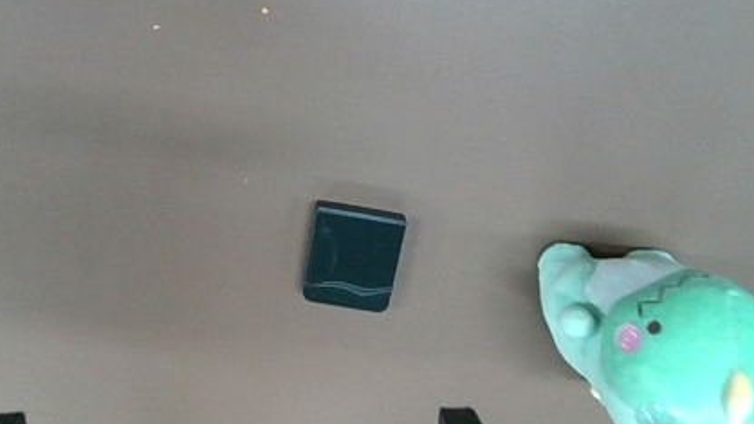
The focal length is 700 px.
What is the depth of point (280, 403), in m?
0.624
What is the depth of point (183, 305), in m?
0.601
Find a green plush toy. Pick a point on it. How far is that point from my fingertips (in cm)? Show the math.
Where the fingertips would meet: pixel (234, 423), depth ≈ 16.4 cm
Green plush toy: pixel (686, 359), depth ≈ 39.1 cm
Forward = object depth − fingertip depth = 39.1 − 16.4 = 22.7 cm
Right of the fingertips ≈ 24.1 cm
Down from the fingertips ≈ 4.8 cm
Straight-line distance = √(forward² + right² + down²) = √(22.7² + 24.1² + 4.8²) = 33.5 cm
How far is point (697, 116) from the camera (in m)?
0.514
